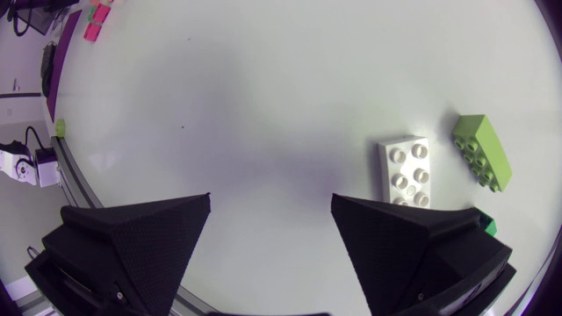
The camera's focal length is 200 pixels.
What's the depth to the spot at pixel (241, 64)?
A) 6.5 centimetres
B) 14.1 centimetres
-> B) 14.1 centimetres
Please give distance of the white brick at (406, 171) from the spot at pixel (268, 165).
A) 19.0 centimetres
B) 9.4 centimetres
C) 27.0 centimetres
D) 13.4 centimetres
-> B) 9.4 centimetres
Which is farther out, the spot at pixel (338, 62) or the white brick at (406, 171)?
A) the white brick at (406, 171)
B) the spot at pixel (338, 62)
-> B) the spot at pixel (338, 62)
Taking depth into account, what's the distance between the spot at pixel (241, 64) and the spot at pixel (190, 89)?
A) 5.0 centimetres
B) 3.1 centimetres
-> A) 5.0 centimetres
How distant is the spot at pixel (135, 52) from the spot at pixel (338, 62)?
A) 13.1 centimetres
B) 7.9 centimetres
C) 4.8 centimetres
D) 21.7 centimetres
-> D) 21.7 centimetres
